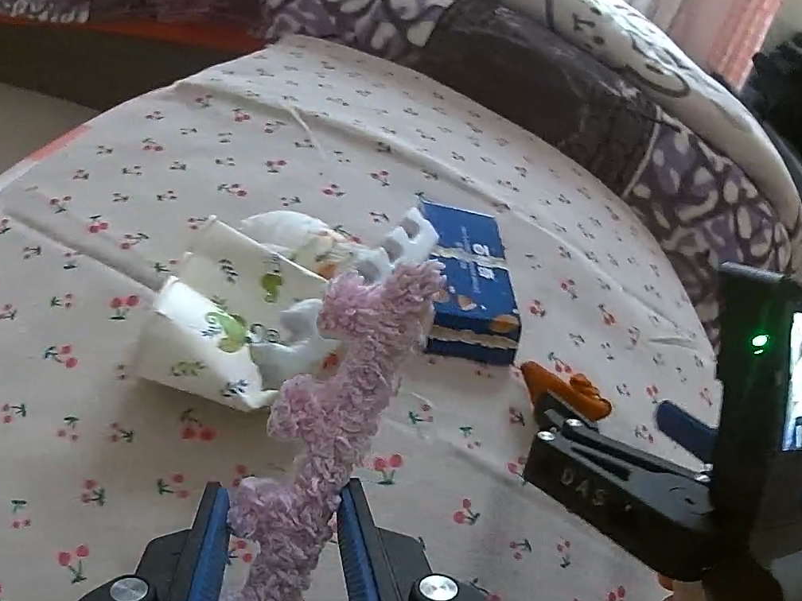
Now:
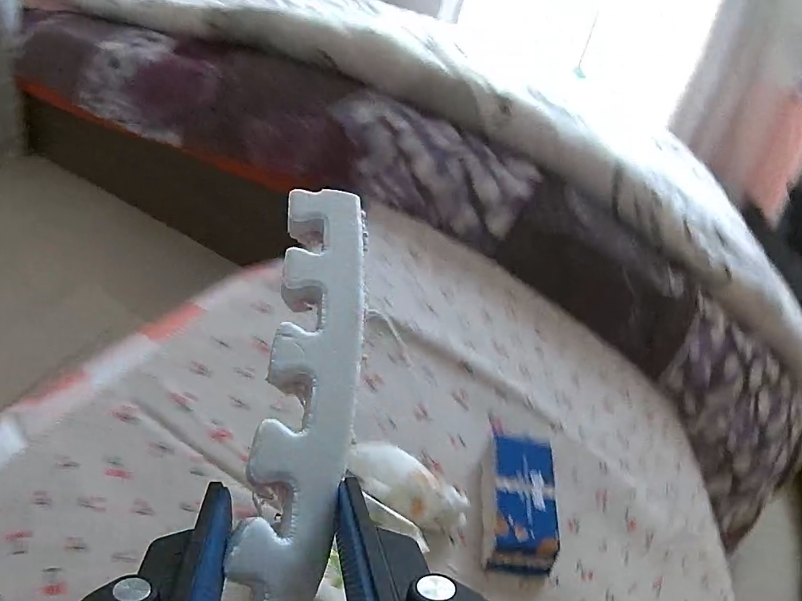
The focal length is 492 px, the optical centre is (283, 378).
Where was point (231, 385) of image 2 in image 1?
[114, 184]
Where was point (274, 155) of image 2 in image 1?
[179, 5]
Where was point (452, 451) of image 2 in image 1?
[370, 222]
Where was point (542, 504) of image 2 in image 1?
[490, 272]
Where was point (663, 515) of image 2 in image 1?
[647, 314]
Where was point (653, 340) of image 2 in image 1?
[609, 145]
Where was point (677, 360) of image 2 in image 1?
[639, 168]
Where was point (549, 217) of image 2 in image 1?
[475, 25]
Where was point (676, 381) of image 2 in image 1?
[641, 189]
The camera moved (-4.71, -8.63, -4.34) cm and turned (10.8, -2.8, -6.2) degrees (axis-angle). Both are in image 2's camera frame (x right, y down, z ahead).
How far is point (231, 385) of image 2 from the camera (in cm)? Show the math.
In image 1: (114, 184)
Lens distortion: too large to triangulate
Depth ~ 35.6 cm
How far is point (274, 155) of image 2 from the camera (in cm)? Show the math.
In image 1: (179, 5)
Lens distortion: too large to triangulate
Depth ~ 62.2 cm
